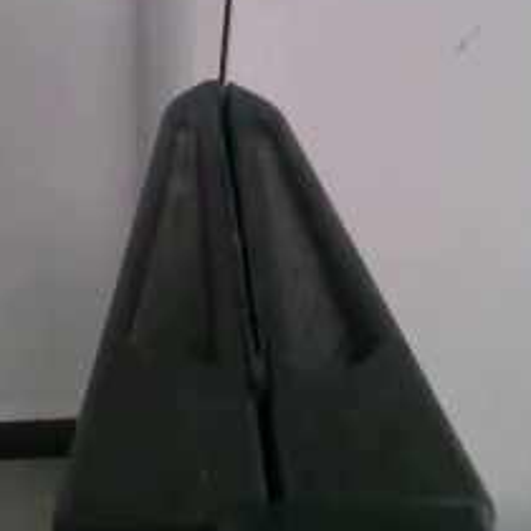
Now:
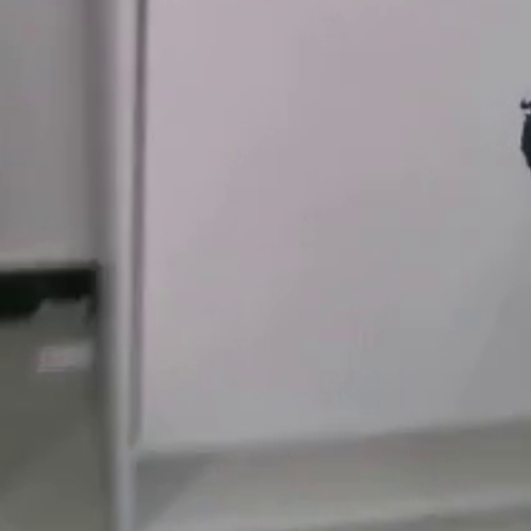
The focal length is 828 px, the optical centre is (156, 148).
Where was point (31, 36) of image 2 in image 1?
[82, 245]
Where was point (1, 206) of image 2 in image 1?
[51, 375]
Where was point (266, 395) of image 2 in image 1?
out of view
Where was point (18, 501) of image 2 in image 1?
out of view
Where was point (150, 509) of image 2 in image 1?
out of view
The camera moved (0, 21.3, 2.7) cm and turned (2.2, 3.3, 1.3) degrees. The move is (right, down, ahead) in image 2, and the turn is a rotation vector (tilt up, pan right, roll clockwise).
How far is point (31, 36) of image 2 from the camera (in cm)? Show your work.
Same point in image 1: (82, 245)
Lens distortion: small
With the camera's turn undone = (82, 245) rotated by (-2.2, -3.3, -1.3) degrees = (36, 280)
Disparity in y = 280 − 36 = 244 px
Pixels from centre = 280 − 148 = 132 px
Depth = (focal length × move down − pixels from centre × move ahead) ÷ disparity = (828 × 21.3 − 132 × 2.7) ÷ 244 = (17636.4 − 356.4) ÷ 244 = 17280 ÷ 244 = 70.8 cm
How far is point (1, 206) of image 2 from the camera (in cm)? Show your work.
Same point in image 1: (51, 375)
Lens distortion: small
With the camera's turn undone = (51, 375) rotated by (-2.2, -3.3, -1.3) degrees = (6, 415)
Disparity in y = 415 − 206 = 209 px
Pixels from centre = 415 − 148 = 267 px
Depth = (focal length × move down − pixels from centre × move ahead) ÷ disparity = (828 × 21.3 − 267 × 2.7) ÷ 209 = (17636.4 − 720.9) ÷ 209 = 16915.5 ÷ 209 = 80.9 cm
